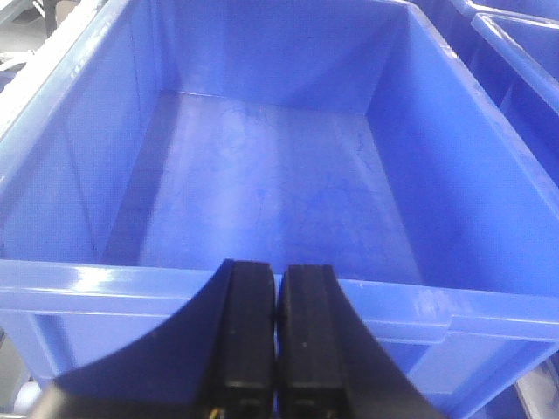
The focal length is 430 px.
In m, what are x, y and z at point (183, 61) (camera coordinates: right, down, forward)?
(-0.115, -0.175, 0.588)

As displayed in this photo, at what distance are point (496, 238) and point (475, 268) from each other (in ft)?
0.11

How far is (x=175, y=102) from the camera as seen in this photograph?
0.60m

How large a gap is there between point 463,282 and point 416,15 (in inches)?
13.14

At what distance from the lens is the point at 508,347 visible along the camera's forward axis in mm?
260

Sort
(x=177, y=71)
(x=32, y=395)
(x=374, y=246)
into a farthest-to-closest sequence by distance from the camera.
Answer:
1. (x=177, y=71)
2. (x=374, y=246)
3. (x=32, y=395)

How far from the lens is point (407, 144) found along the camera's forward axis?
499 mm

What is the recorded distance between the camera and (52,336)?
0.726 ft

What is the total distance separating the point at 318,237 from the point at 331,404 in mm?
388

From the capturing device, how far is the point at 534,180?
302 mm

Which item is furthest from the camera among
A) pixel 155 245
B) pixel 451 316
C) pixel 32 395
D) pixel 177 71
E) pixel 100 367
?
pixel 177 71

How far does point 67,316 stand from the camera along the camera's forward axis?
211 millimetres

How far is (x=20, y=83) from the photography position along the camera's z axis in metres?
0.29

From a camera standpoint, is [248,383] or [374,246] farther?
[374,246]

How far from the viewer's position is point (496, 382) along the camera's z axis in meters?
0.28

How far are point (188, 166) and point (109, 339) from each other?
29.9cm

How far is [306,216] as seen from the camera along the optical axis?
475 millimetres

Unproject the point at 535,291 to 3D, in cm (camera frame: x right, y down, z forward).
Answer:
(17.6, 6.7, 28.6)

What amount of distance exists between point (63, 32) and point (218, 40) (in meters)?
0.25

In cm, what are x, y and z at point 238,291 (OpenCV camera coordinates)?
(-0.7, 2.4, 10.0)

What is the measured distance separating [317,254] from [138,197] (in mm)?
197

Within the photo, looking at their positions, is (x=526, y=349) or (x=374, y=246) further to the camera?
(x=374, y=246)

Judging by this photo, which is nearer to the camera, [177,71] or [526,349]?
[526,349]
